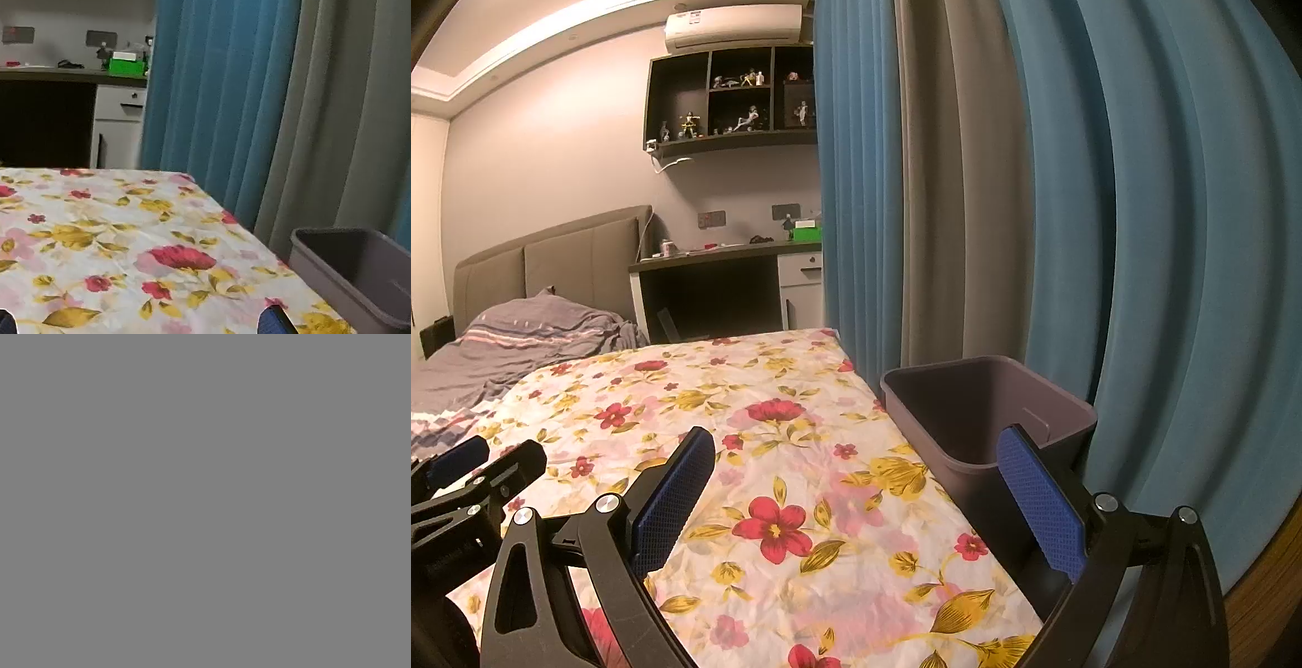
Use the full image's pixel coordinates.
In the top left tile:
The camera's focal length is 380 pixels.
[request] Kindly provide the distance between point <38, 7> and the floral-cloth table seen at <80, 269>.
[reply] 182.1cm
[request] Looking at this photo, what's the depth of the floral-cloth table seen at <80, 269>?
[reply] 40.0cm
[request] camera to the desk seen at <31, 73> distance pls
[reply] 134.9cm
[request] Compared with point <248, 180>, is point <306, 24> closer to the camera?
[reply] Yes
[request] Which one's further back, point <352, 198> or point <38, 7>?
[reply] Point <38, 7>
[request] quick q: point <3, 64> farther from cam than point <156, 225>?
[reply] Yes
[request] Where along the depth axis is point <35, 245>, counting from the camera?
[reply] 42.7cm
